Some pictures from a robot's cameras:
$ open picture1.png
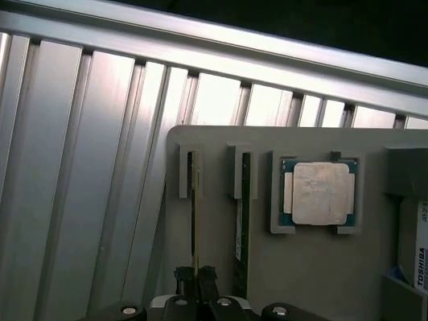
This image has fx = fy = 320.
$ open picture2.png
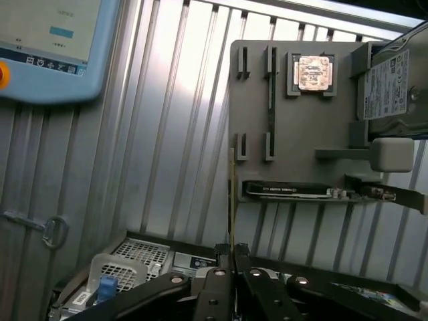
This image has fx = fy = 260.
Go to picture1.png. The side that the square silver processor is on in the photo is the right.
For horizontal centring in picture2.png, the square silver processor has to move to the left.
